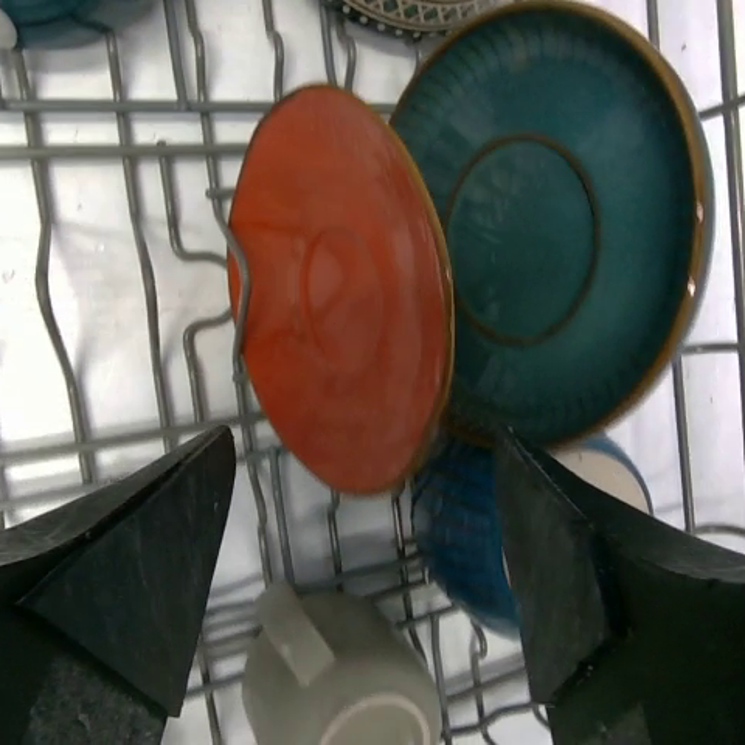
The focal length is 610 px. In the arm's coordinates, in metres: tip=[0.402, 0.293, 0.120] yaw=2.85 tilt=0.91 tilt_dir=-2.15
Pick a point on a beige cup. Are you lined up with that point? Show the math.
Beige cup: pixel (331, 675)
Spot straight below the gripper: (321, 426)
Offset right in the picture ≈ 0.004 m
Offset up in the picture ≈ -0.081 m
Picture right, in the arm's axes = (cos(yaw), sin(yaw)) = (cos(2.85), sin(2.85)) = (-0.958, 0.287)
Picture up, in the arm's axes = (-sin(yaw), cos(yaw)) = (-0.287, -0.958)
Move = offset right × picture right + offset up × picture up = 0.004 × (-0.958, 0.287) + (-0.081) × (-0.287, -0.958) = (0.019, 0.079) m
Target = tip + move = (0.402, 0.293) + (0.019, 0.079) = (0.421, 0.372) m
Distance to move = √(0.019² + 0.079²) = 0.081 m
Lined up (within 0.02 m)? 0.081 ≥ 0.02, so no
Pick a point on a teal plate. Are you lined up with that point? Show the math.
Teal plate: pixel (551, 135)
Spot straight below the gripper: (321, 426)
Offset right in the picture ≈ 0.066 m
Offset up in the picture ≈ 0.088 m
Picture right, in the arm's axes = (cos(yaw), sin(yaw)) = (cos(2.85), sin(2.85)) = (-0.958, 0.287)
Picture up, in the arm's axes = (-sin(yaw), cos(yaw)) = (-0.287, -0.958)
Move = offset right × picture right + offset up × picture up = 0.066 × (-0.958, 0.287) + 0.088 × (-0.287, -0.958) = (-0.088, -0.065) m
Target = tip + move = (0.402, 0.293) + (-0.088, -0.065) = (0.314, 0.228) m
Distance to move = √((-0.088)² + (-0.065)²) = 0.109 m
Lined up (within 0.02 m)? 0.109 ≥ 0.02, so no
